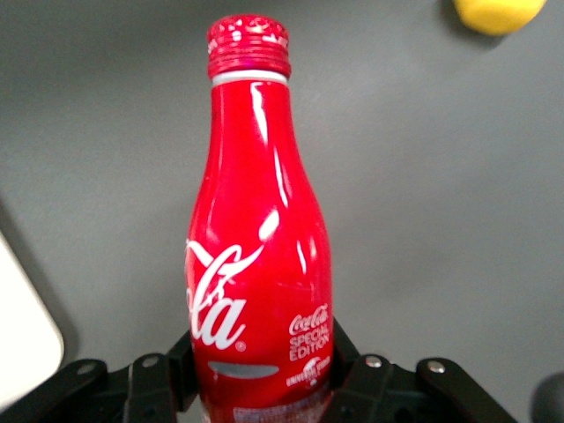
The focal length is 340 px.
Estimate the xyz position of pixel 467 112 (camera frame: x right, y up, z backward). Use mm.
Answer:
(189, 104, -350)

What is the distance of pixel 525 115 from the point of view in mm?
362

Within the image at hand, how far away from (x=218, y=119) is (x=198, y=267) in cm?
5.0

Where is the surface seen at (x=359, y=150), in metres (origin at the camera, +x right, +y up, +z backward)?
(0.073, 0.061, -0.334)

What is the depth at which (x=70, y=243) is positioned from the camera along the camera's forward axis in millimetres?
297

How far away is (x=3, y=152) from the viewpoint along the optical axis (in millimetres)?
284

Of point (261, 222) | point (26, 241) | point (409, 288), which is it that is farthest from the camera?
point (409, 288)

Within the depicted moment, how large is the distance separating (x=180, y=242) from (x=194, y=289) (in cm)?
21.1

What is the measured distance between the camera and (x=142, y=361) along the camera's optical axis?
0.347 ft

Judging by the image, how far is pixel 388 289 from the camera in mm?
347

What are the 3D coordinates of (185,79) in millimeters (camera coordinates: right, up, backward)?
(-91, 119, -305)

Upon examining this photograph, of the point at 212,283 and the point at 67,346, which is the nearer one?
the point at 212,283

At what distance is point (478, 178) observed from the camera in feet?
1.17

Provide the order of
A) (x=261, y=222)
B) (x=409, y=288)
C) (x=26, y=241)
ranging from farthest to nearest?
(x=409, y=288), (x=26, y=241), (x=261, y=222)

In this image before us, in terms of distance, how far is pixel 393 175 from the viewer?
0.34 metres

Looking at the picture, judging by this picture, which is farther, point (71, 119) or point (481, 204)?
point (481, 204)

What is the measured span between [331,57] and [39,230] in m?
0.31

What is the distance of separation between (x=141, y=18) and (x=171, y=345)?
0.970 feet

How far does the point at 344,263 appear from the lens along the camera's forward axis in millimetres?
338

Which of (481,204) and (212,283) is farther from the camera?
(481,204)

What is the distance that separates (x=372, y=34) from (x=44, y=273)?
37.5 centimetres

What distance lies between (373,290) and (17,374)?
0.33 metres

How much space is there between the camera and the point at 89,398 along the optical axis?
0.09 meters
